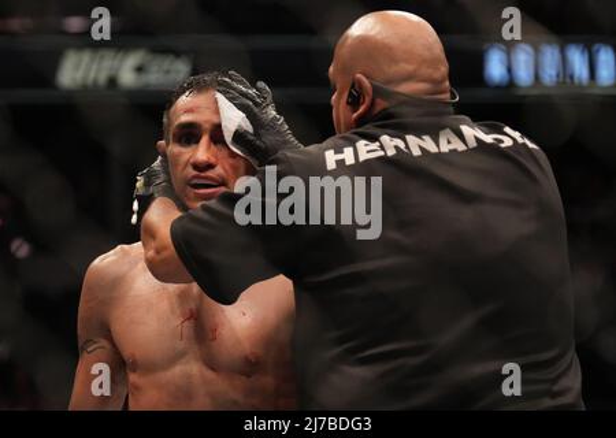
Who's farther from the camera here, the man in black shirt or the shirtless fighter? -> shirtless fighter
depth of the black latex glove at <258, 118>
Use centimeters. Just the number. -> 328
Which is closer to where the photo was taken from, the surface at <186, 357> or the surface at <430, 355>? -> surface at <430, 355>
At what distance from the camera does the surface at <396, 41> appear? Use centimeters. Just the number. -> 293
The shirtless fighter at <184, 316> and the man in black shirt at <414, 245>: distance? Use centimeters. Just the number. -> 63
Measure how far the surface at <501, 214> and the black latex glove at <258, 118> are from each other. Use centimeters. Just the number. -> 56
How far from the camera would you say the surface at <501, 214> is? Use centimeters. Just the number. -> 294
